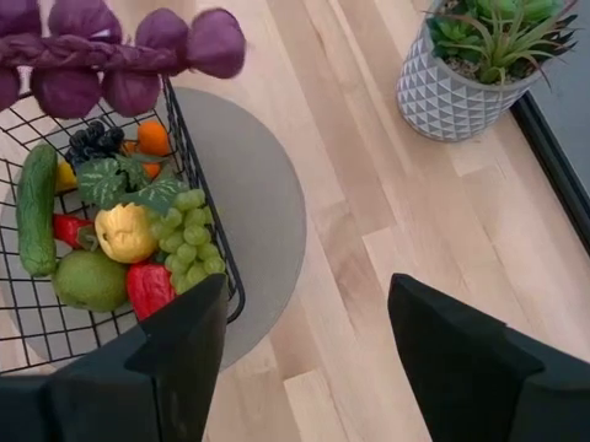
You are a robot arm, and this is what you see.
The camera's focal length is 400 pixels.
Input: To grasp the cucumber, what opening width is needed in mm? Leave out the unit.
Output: 35
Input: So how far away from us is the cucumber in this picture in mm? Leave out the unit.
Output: 405
